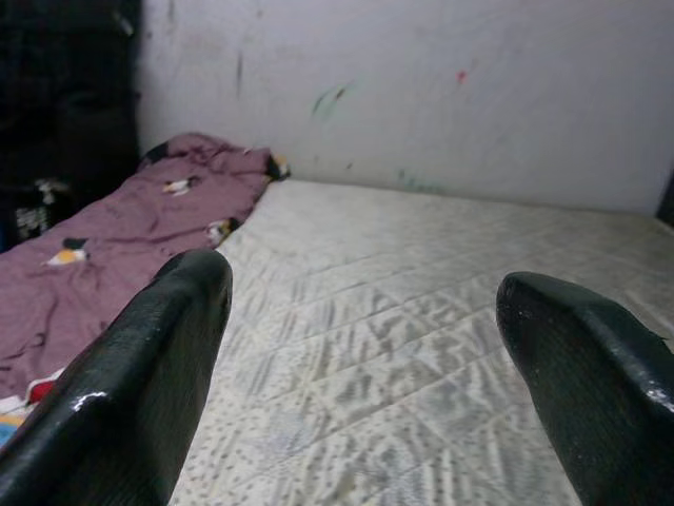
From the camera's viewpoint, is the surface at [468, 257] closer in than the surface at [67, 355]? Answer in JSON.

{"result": false}

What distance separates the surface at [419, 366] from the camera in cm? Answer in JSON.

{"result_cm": 68.5}

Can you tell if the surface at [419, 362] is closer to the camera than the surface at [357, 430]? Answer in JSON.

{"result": false}

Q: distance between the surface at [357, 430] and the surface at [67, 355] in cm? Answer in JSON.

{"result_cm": 43.4}

